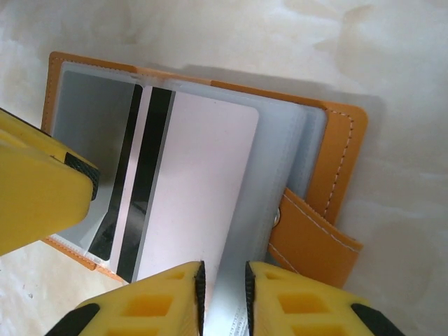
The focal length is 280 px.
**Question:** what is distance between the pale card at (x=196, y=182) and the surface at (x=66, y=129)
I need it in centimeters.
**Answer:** 8.3 centimeters

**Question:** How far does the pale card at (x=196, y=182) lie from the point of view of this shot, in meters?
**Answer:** 0.102 meters

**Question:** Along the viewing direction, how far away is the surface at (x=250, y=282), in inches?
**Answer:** 3.2 inches

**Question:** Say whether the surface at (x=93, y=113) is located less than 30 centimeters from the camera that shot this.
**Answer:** Yes

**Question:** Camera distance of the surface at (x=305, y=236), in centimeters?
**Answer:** 8.5 centimeters

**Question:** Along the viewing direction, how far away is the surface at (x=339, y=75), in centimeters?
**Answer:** 9.2 centimeters

